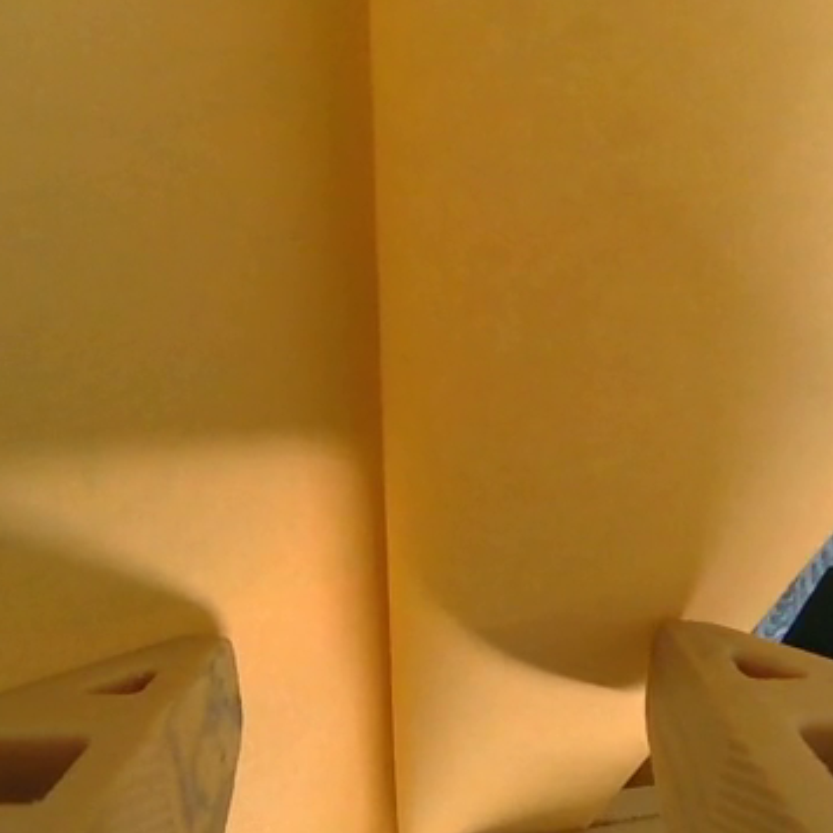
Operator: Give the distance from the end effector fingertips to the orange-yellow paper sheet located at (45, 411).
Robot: About 47mm.
